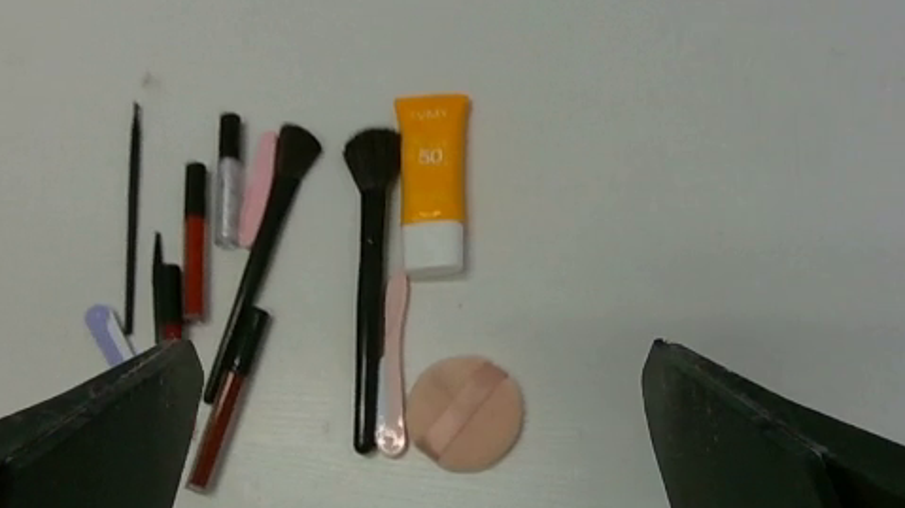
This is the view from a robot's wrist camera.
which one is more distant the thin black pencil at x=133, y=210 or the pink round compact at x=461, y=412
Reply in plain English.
Comparing the pink round compact at x=461, y=412 and the thin black pencil at x=133, y=210, the more distant object is the thin black pencil.
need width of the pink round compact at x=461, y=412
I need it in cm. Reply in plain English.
Width-wise, the pink round compact at x=461, y=412 comes in at 6 centimeters.
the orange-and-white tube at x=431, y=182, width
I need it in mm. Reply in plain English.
A grasp on the orange-and-white tube at x=431, y=182 requires a jaw opening of about 36 millimeters.
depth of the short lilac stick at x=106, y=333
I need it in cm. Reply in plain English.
From the lens, the short lilac stick at x=106, y=333 is about 43 centimeters away.
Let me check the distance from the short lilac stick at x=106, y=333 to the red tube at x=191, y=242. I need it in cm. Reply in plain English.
The vector from the short lilac stick at x=106, y=333 to the red tube at x=191, y=242 has a length of 7 centimeters.
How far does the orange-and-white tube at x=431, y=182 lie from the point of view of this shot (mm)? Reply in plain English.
In this image, the depth of the orange-and-white tube at x=431, y=182 is roughly 419 millimeters.
